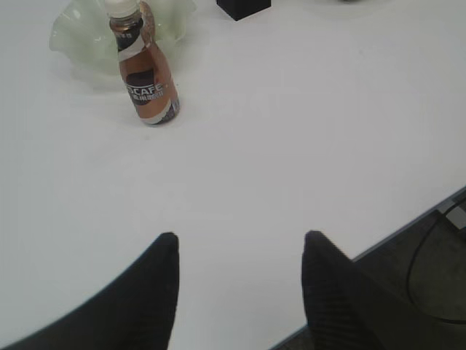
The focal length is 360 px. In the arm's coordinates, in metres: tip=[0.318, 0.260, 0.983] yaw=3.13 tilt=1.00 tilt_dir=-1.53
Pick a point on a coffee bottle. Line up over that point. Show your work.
Coffee bottle: at (145, 68)
Spot straight below the gripper: below the picture
Offset right in the picture ≈ -0.116 m
Offset up in the picture ≈ 0.281 m
Picture right, in the arm's axes = (cos(yaw), sin(yaw)) = (cos(3.13), sin(3.13)) = (-1.000, 0.012)
Picture up, in the arm's axes = (-sin(yaw), cos(yaw)) = (-0.012, -1.000)
Move = offset right × picture right + offset up × picture up = -0.116 × (-1.000, 0.012) + 0.281 × (-0.012, -1.000) = (0.113, -0.282) m
Target = tip + move = (0.318, 0.260) + (0.113, -0.282) = (0.431, -0.022) m
Length of the move = √(0.113² + (-0.282)²) = 0.304 m
Already lined up (within 0.02 m)? 0.304 ≥ 0.02, so no
